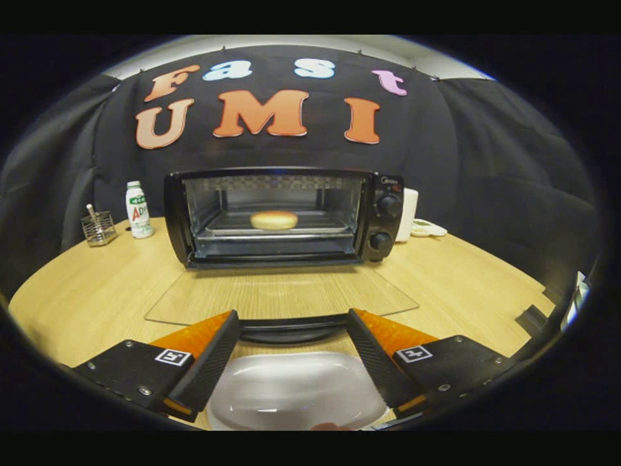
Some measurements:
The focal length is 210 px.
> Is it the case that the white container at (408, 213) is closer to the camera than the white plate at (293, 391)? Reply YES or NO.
NO
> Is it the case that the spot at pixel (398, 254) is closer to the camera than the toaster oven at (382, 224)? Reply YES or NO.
NO
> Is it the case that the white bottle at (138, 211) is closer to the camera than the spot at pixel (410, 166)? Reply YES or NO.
YES
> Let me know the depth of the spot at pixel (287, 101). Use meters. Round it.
0.74
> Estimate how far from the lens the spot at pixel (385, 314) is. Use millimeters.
245
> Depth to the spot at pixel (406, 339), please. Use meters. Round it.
0.09
